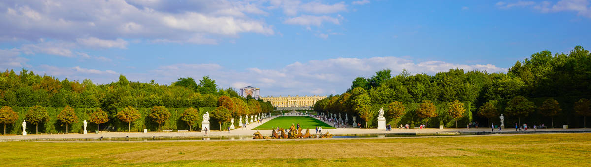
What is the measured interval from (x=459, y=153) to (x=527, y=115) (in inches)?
1300

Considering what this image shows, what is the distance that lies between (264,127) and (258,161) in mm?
41506

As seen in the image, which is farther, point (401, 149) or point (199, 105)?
point (199, 105)

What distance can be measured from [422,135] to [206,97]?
104ft

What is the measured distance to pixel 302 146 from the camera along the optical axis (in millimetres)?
25312

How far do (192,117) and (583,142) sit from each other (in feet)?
125

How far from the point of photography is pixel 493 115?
160ft

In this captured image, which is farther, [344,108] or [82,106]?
[344,108]

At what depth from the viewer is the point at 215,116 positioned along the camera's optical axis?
50.1 metres

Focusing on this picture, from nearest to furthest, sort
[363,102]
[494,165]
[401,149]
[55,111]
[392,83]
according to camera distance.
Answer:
[494,165] < [401,149] < [55,111] < [363,102] < [392,83]

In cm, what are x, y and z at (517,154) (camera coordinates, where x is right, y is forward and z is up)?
(1030, 1875, -329)

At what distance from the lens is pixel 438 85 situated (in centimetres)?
6431

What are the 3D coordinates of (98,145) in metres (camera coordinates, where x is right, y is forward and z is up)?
(-13.53, 27.78, -4.23)

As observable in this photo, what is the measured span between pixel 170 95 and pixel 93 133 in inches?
438

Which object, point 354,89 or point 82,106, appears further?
point 354,89

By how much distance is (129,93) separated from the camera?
59094 millimetres

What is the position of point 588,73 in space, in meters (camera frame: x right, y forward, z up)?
(33.23, 45.78, 1.17)

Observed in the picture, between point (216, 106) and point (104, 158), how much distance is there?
126ft

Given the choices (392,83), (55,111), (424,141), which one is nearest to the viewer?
(424,141)

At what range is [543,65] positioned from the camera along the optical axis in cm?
6631

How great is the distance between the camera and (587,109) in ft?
141

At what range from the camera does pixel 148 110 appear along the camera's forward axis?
50438 mm

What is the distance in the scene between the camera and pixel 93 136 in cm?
3956
